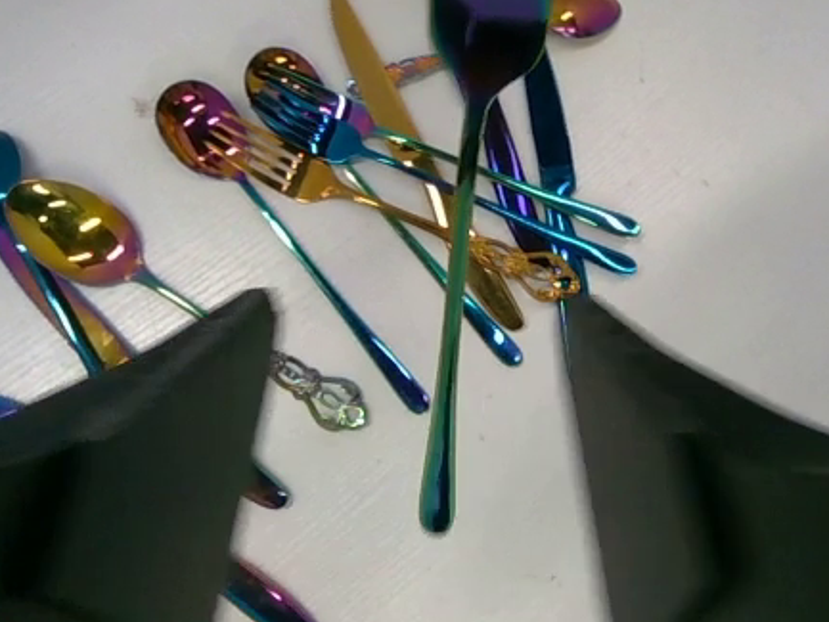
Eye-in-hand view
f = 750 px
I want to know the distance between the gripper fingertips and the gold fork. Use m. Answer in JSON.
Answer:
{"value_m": 0.256}
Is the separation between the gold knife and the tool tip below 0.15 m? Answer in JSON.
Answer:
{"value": false}
